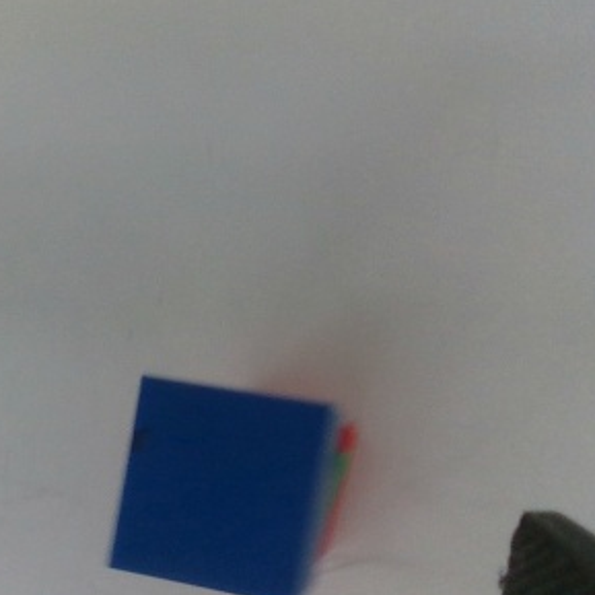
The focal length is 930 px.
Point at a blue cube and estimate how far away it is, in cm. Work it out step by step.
Pixel: (221, 478)
Edges: (216, 589), (251, 392)
Apparent size = √((251 − 216)² + (589 − 392)²) = 200 px
Real size ≈ 5.0 cm
Distance = focal length × real size ÷ apparent size = 930 × 5.0 ÷ 200 = 23.2 cm
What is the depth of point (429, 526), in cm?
36.2
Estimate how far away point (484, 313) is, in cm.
37.5
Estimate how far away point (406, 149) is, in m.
0.391
